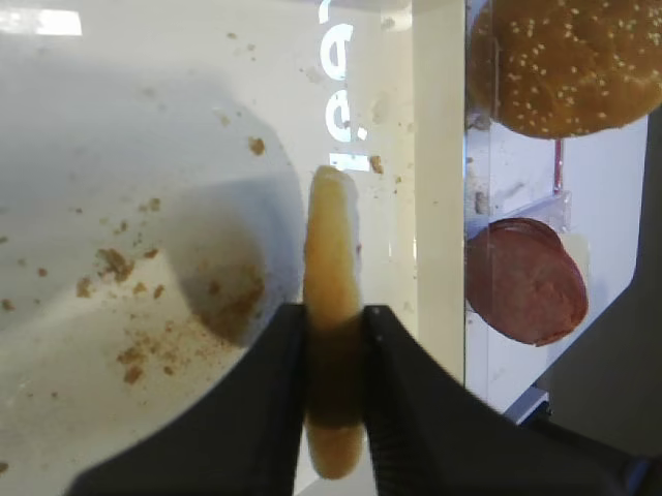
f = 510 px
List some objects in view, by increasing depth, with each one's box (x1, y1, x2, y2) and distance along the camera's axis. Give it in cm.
sesame seed bun: [303, 166, 363, 479], 10.8 cm
white tray: [0, 0, 464, 496], 16.2 cm
sesame seed bun: [468, 0, 662, 138], 23.8 cm
sliced salami: [467, 219, 588, 346], 27.0 cm
white tray: [465, 118, 648, 412], 34.9 cm
clear plastic container: [464, 0, 572, 402], 35.3 cm

